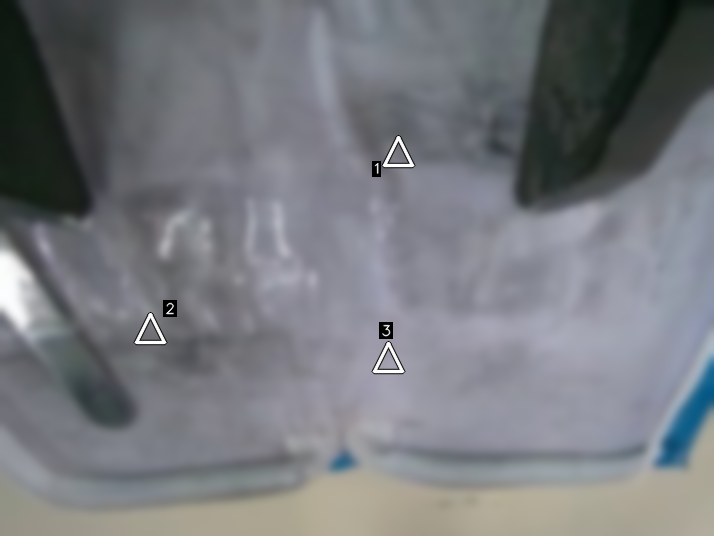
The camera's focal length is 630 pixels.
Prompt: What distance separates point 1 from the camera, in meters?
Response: approximately 0.10 m

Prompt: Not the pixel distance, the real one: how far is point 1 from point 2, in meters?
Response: approximately 0.06 m

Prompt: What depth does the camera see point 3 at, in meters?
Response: approximately 0.14 m

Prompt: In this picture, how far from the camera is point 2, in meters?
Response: approximately 0.13 m

